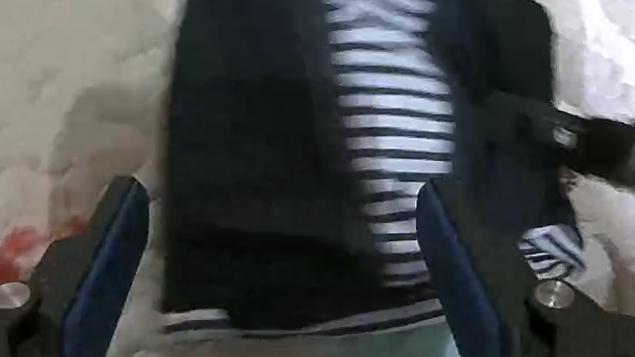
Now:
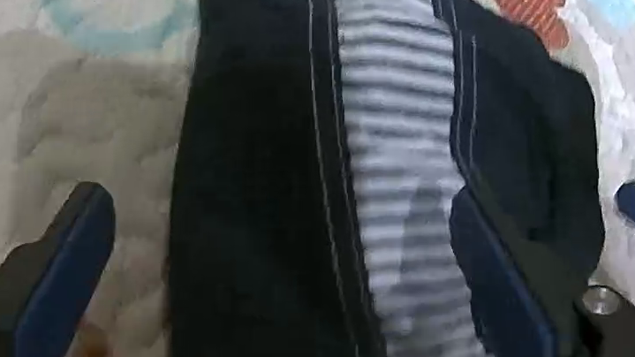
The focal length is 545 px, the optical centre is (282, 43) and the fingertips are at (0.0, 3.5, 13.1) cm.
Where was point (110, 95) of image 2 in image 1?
[97, 8]
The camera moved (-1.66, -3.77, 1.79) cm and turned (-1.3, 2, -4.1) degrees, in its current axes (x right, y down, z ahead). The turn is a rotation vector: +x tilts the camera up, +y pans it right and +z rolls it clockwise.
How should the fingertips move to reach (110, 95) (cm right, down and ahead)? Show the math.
In image 1: (97, 8)
Lens distortion: small
With the camera's turn undone = (97, 8) rotated by (1.3, -2, 4.1) degrees = (79, -19)
Shift in y = -19 - 95 = -114 px
Pixels from centre = -19 - 43 = -62 px
Depth = (focal length × move down - pixels from centre × move ahead) / shift = (545 × (-3.77) - (-62) × 1.79) / (-114) = (-2054.65 - (-110.98)) / (-114) = -1943.67 / (-114) = 17.0 cm
Right of the camera ≈ -5.6 cm
Down from the camera ≈ 1.7 cm
From the fingertips = (right, down, depth) - fingertips = (-5.6, 1.7, 17.0) - (0.0, 3.5, 13.1) = (-5.6, -1.8, 3.9) cm
If I closed now, would that point be between the fingertips? no
